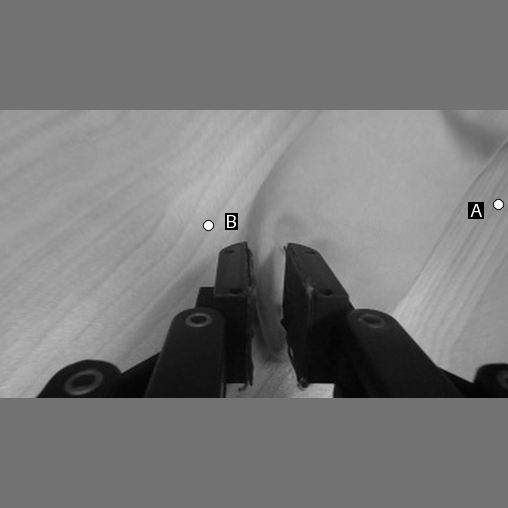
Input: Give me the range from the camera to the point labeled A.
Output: 150 millimetres.
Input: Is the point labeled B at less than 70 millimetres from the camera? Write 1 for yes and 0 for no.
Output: 0
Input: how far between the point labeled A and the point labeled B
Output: 132 millimetres.
